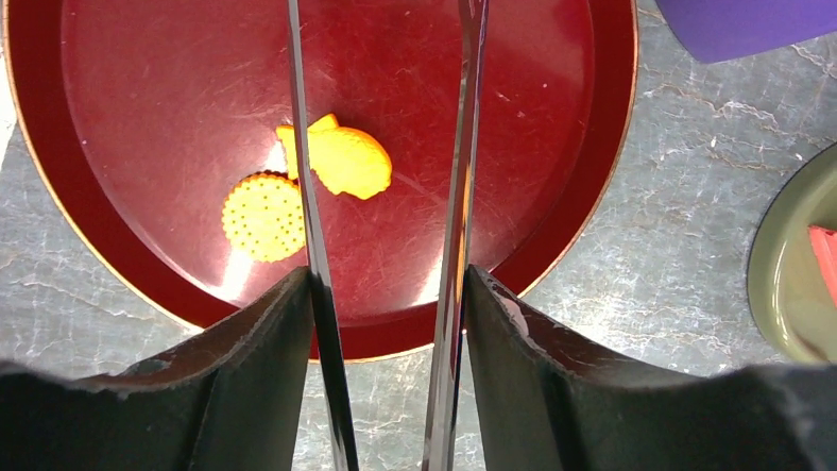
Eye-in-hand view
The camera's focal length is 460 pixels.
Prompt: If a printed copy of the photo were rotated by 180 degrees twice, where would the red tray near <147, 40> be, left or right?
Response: left

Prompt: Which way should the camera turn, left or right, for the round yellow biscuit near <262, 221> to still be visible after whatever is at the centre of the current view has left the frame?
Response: left

